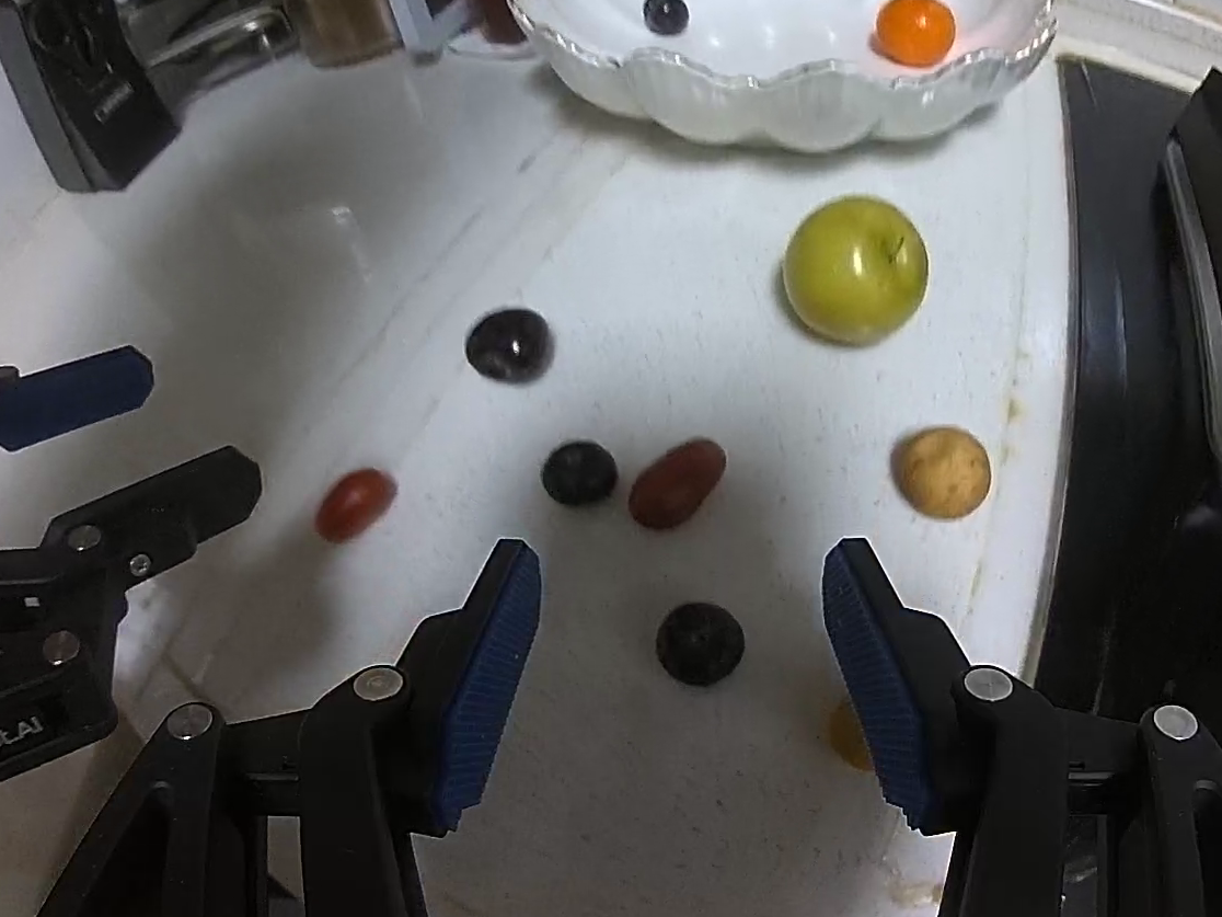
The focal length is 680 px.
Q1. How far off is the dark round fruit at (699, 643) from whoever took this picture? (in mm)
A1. It's roughly 162 mm from the lens.

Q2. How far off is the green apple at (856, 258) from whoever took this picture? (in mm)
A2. It's roughly 200 mm from the lens.

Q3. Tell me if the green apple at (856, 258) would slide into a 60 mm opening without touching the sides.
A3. yes

